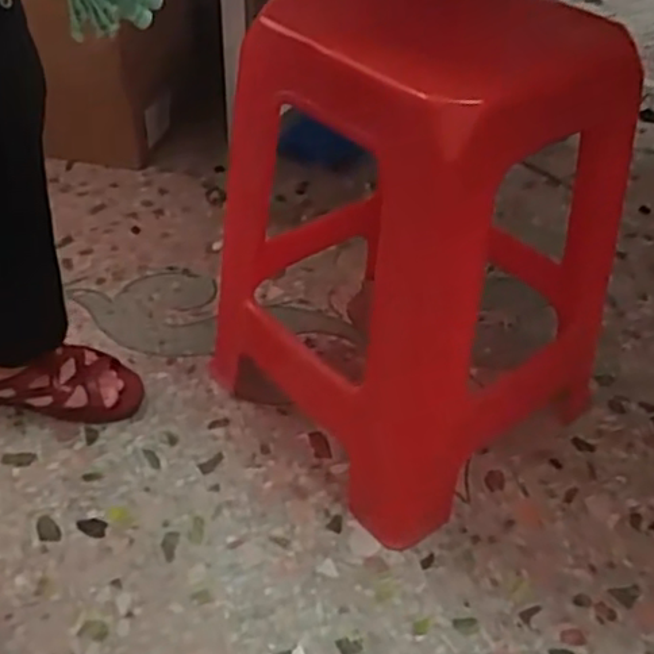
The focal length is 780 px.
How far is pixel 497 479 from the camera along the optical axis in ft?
2.94

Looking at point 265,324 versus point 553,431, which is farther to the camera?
point 553,431

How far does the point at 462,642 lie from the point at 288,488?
0.25 meters

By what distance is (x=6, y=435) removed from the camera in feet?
3.00

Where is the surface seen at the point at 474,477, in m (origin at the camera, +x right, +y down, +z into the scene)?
(0.170, 0.173, 0.898)

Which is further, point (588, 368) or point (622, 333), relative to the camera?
point (622, 333)

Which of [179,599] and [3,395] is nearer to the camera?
[179,599]

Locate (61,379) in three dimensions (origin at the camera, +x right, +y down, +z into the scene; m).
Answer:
(-0.306, 0.060, 0.910)

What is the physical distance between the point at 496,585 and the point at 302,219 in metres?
0.68

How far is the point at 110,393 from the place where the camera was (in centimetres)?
92.6

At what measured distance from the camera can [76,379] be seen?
0.92 meters

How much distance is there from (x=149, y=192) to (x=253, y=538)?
67.4cm

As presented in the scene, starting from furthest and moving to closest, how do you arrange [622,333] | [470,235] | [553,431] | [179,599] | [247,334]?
[622,333]
[553,431]
[247,334]
[179,599]
[470,235]

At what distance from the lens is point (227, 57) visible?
1031 mm

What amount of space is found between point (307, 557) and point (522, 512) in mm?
246

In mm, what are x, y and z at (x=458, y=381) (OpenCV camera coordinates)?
(118, 49, 696)

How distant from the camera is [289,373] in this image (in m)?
0.81

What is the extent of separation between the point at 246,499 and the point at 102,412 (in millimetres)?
208

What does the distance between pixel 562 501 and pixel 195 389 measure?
451 millimetres

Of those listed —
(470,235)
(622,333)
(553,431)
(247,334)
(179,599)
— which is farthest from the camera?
(622,333)

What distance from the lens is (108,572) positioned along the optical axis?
2.594 feet

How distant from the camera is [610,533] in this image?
0.85 m

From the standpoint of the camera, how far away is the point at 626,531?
855 millimetres
